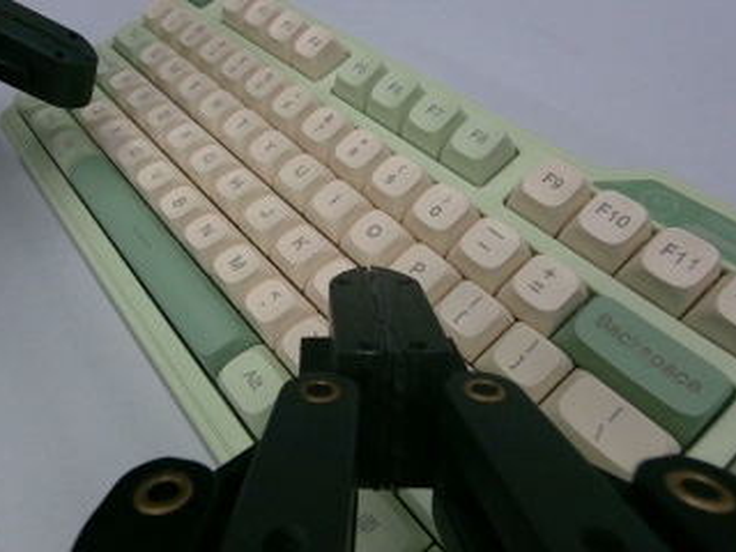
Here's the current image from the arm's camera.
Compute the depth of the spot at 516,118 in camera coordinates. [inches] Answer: Maybe 8.6 in.
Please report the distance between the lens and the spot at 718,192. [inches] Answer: That's 7.4 in.
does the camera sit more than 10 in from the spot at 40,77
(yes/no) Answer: No
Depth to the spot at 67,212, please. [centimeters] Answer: 18.7 cm.
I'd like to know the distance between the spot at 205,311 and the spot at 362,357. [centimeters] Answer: Roughly 9.3 cm in a straight line.
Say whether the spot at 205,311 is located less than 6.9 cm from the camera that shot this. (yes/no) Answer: No
